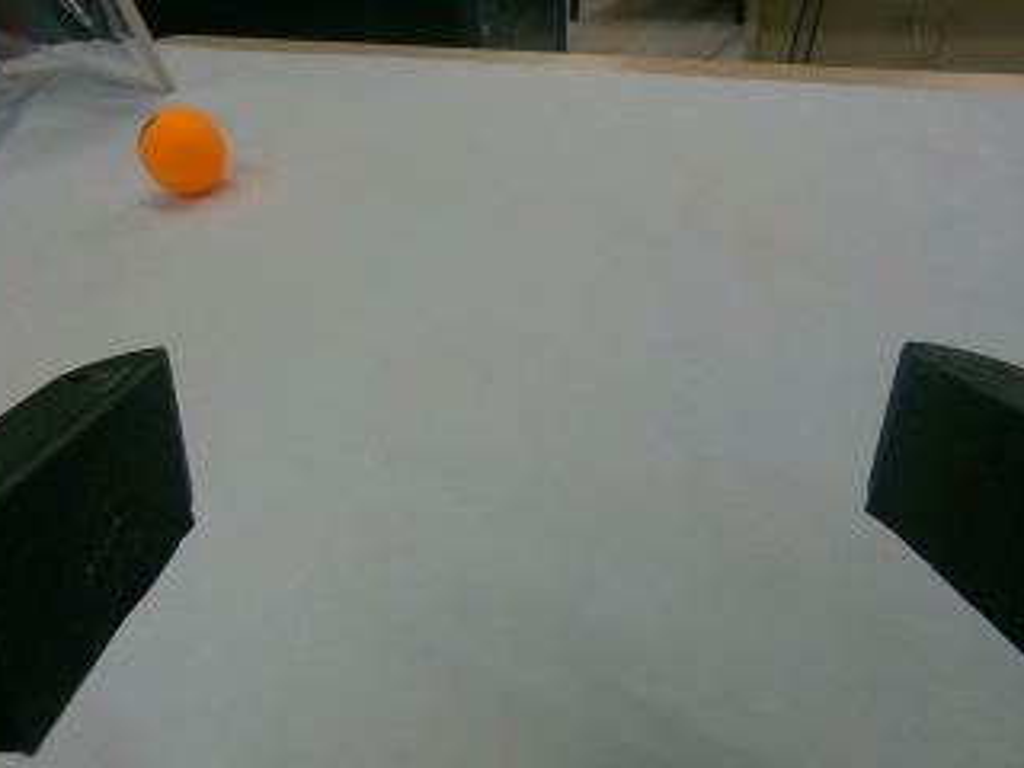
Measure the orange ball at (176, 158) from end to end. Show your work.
Actual span ≈ 4.0 cm
Opposite edges: (155, 180), (214, 121)
Span in the image = √((214 − 155)² + (180 − 121)²) = 83 px
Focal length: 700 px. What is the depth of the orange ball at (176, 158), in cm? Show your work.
Depth = focal length × actual span / span in the image = 700 × 4.0 / 83 = 33.7 cm
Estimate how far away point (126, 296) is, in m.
0.28
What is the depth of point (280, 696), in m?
0.14
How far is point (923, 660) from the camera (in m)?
0.13
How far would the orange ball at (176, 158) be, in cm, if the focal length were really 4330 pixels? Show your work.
Depth = focal length × actual span / span in the image = 4330 × 4.0 / 83 = 208.7 cm
